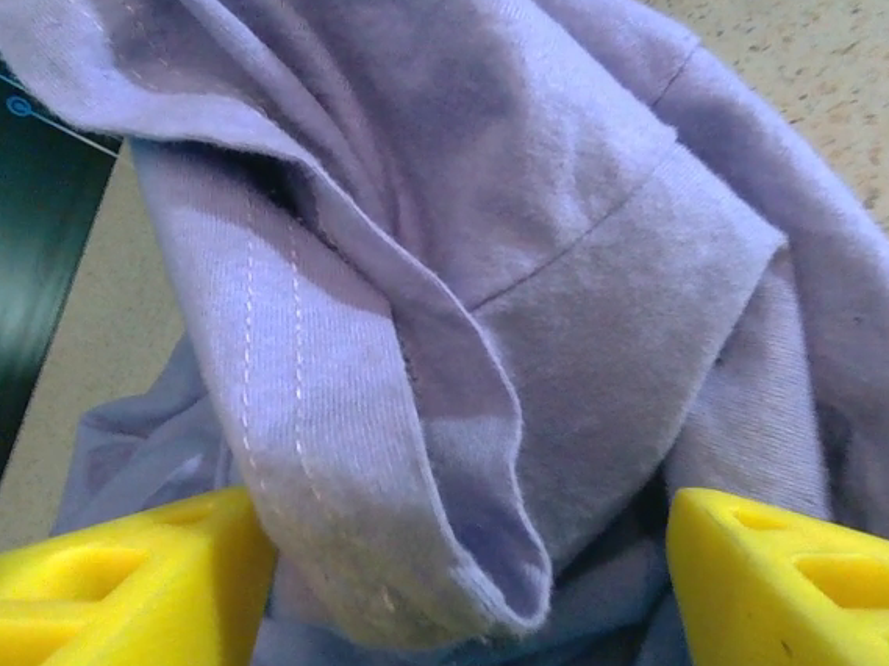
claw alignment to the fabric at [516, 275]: Right by 0.6 cm, up by 3.7 cm.
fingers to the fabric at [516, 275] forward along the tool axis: 1.0 cm.
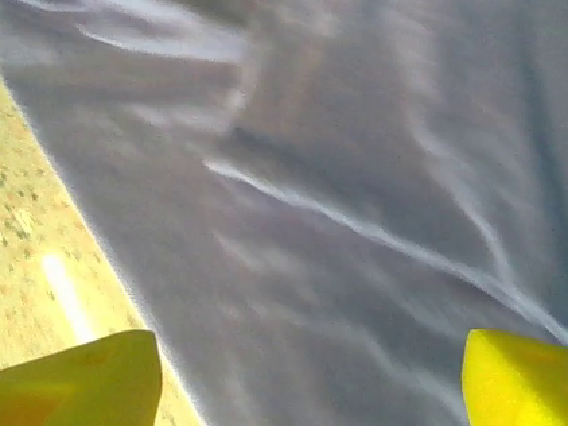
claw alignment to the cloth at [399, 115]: Right by 3.0 cm, up by 0.9 cm.
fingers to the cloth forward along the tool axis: 9.5 cm.
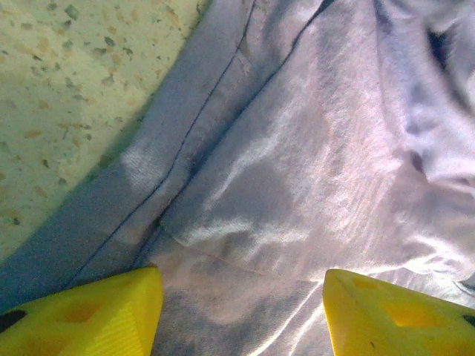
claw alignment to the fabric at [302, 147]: Right by 2.5 cm, up by 2.8 cm.
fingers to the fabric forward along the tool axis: 4.8 cm.
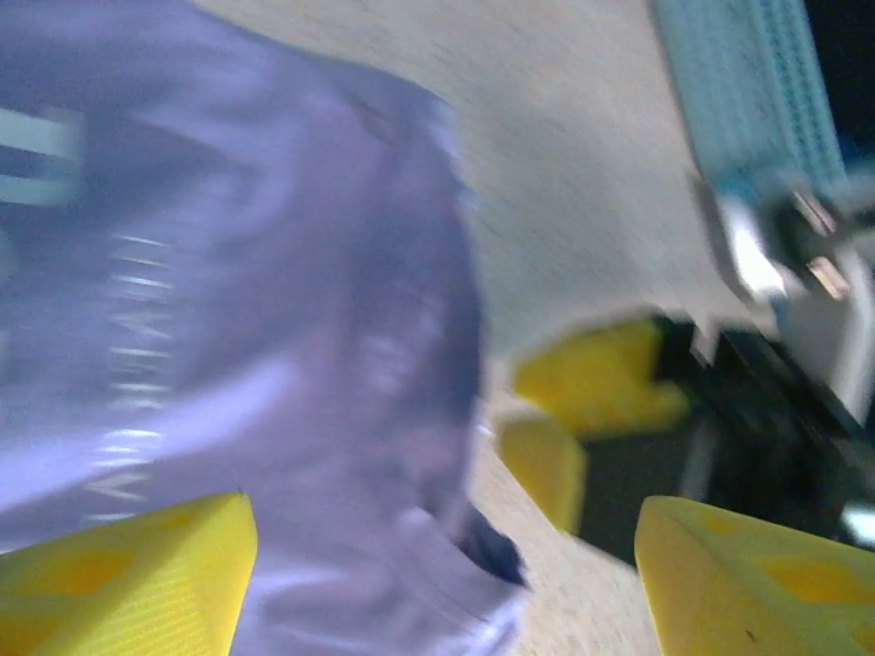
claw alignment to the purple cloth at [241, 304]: Left by 6.7 cm, up by 0.0 cm.
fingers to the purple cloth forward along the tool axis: 9.1 cm.
